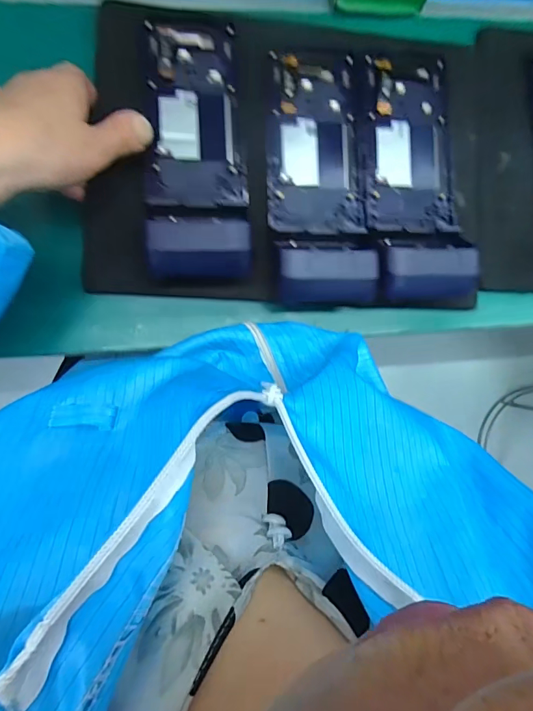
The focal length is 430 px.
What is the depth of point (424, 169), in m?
0.345
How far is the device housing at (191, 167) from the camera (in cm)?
33.6
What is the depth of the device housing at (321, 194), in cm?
34.9
